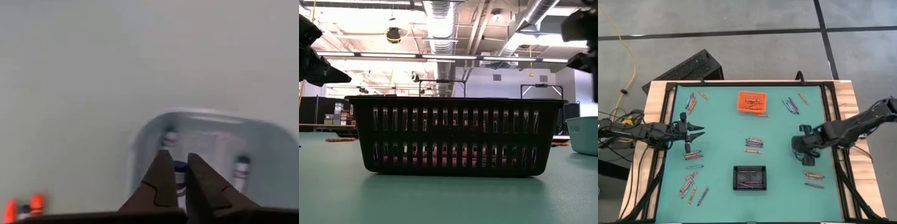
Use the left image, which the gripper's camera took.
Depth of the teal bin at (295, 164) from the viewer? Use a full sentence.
The camera is separated from the teal bin at (295, 164) by 0.193 m.
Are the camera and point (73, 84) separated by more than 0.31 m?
nope
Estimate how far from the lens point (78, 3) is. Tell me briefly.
The range from the camera to point (78, 3) is 0.200 m.
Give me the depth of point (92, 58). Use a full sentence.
The distance from the camera to point (92, 58) comes out to 0.198 m.
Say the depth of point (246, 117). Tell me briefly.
Point (246, 117) lies at roughly 0.195 m from the camera.
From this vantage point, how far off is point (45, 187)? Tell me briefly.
The picture puts point (45, 187) at a depth of 0.195 m.
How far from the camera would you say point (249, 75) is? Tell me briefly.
Point (249, 75) is at a depth of 0.196 m.
